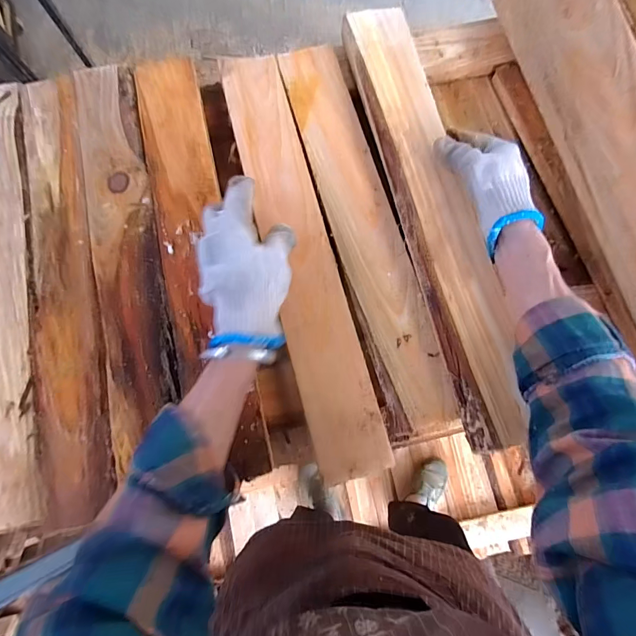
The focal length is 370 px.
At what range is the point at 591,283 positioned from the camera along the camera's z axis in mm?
413

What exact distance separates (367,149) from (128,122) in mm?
284

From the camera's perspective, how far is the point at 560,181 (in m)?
0.427

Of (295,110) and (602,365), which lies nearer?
(602,365)

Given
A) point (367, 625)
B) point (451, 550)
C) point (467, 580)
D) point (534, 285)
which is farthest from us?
point (451, 550)

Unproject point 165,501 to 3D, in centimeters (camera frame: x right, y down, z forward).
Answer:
(-10.5, 12.6, 25.9)

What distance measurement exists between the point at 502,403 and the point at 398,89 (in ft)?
1.171

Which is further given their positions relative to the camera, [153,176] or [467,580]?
[467,580]

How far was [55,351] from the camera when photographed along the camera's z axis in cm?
38.1

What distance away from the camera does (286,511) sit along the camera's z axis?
3.727 feet

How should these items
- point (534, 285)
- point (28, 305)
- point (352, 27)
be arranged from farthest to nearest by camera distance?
1. point (352, 27)
2. point (28, 305)
3. point (534, 285)

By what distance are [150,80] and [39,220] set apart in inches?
8.33

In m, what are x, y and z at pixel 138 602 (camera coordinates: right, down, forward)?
(-0.104, 0.165, 0.219)

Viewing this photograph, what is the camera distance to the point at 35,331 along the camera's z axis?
38.4 centimetres

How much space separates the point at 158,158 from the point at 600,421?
493 millimetres

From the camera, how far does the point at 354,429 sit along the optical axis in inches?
14.11

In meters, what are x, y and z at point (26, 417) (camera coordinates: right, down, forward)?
(-0.280, 0.096, 0.363)

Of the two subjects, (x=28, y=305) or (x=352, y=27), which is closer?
(x=28, y=305)

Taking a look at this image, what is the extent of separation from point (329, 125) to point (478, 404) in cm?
34.8

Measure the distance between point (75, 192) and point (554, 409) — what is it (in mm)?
522

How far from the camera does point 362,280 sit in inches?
15.49

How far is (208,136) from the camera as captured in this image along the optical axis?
440 mm

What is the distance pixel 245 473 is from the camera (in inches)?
13.74
